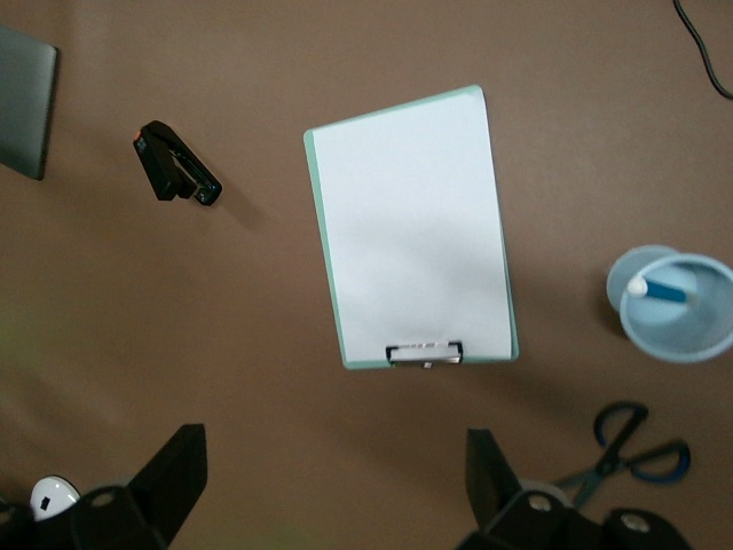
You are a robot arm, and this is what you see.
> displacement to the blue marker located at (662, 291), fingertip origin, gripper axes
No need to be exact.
302 mm to the right, then 14 mm up, then 270 mm forward.
